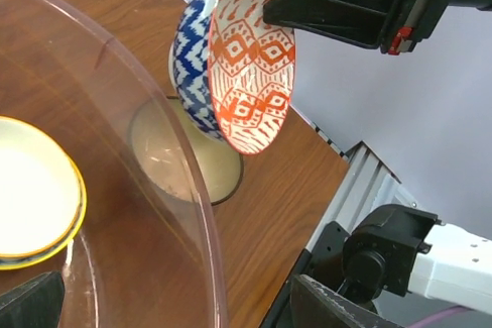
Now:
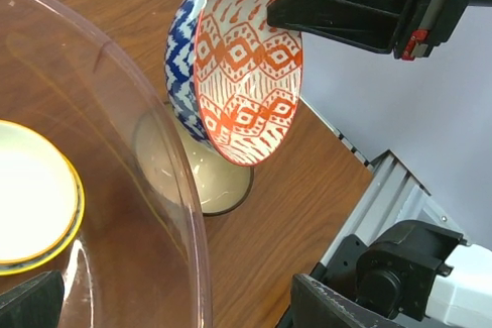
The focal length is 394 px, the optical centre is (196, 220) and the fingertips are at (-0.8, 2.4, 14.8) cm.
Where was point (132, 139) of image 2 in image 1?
[127, 133]
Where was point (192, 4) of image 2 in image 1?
[202, 3]
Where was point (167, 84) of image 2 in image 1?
[177, 79]
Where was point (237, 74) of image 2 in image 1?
[233, 68]
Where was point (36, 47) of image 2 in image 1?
[27, 44]
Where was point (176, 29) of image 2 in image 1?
[187, 27]
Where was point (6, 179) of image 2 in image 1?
[9, 174]
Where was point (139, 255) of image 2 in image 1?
[137, 247]
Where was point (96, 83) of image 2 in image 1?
[88, 78]
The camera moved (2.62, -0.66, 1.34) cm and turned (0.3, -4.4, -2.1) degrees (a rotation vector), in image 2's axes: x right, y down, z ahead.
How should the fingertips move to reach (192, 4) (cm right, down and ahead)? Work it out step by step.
Same point in image 1: (202, 3)
Lens distortion: small
With the camera's turn undone = (202, 3) rotated by (-0.3, 4.4, 2.1) degrees = (240, 6)
Shift in x = 240 - 192 = 48 px
Pixels from centre = 240 - 196 = 44 px
Depth = (focal length · move right - pixels from centre · move ahead) / shift = (394 · 2.62 - 44 · 1.34) / 48 = (1032.28 - 58.96) / 48 = 973.32 / 48 = 20.3 cm
Right of the camera ≈ -0.3 cm
Down from the camera ≈ -11.3 cm
From the fingertips = (right, down, depth) - fingertips = (-0.3, -11.3, 20.3) - (-0.8, 2.4, 14.8) = (0.5, -13.7, 5.5) cm
Would the fingertips close on that exact spot? no
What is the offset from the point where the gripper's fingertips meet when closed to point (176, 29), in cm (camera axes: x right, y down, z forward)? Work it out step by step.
Same point in image 1: (187, 27)
Lens distortion: small
With the camera's turn undone = (187, 27) rotated by (-0.3, 4.4, 2.1) degrees = (224, 30)
Shift in x = 224 - 176 = 48 px
Pixels from centre = 224 - 196 = 28 px
Depth = (focal length · move right - pixels from centre · move ahead) / shift = (394 · 2.62 - 28 · 1.34) / 48 = (1032.28 - 37.52) / 48 = 994.76 / 48 = 20.7 cm
Right of the camera = (x - centre x) · depth / focal length = (176 - 196) · 20.7 / 394 = -1.1 cm
Down from the camera = (y - centre y) · depth / focal length = (29 - 220) · 20.7 / 394 = -10.0 cm
From the fingertips = (right, down, depth) - fingertips = (-1.1, -10.0, 20.7) - (-0.8, 2.4, 14.8) = (-0.3, -12.4, 5.9) cm
Would the fingertips close on that exact spot? no
